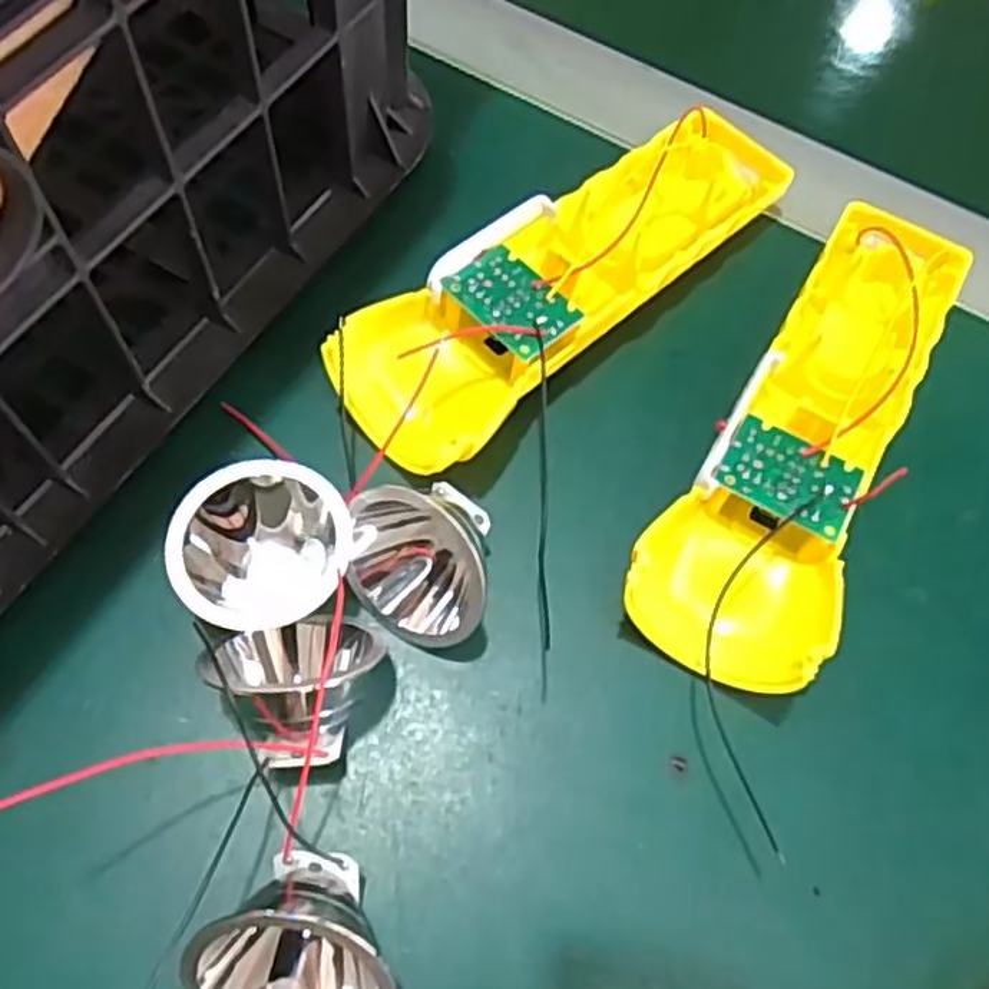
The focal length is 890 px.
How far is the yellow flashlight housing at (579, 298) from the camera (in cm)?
27.6
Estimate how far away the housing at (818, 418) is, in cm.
25.8
